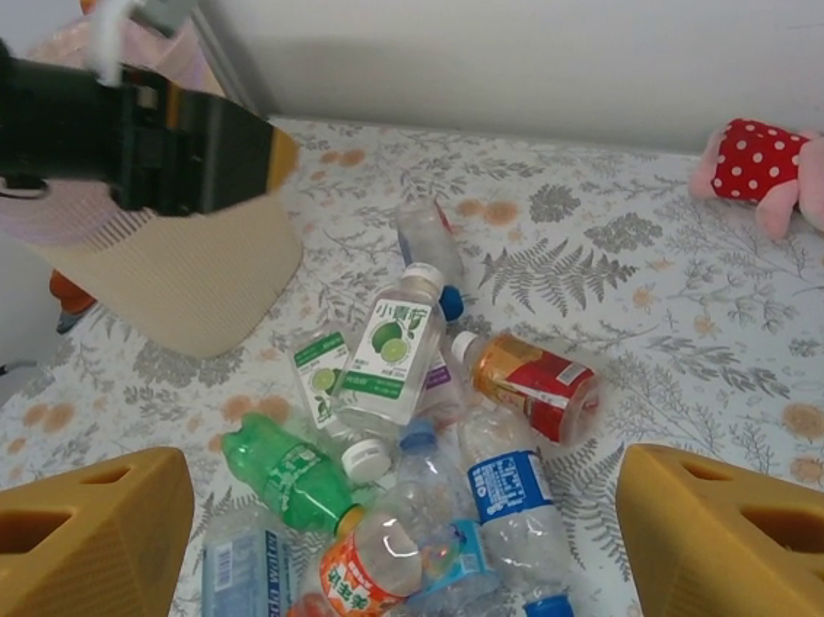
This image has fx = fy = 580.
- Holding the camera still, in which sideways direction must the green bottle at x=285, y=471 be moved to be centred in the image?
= right
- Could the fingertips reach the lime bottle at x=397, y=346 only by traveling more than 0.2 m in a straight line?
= yes
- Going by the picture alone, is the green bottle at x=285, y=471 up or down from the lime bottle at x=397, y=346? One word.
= down
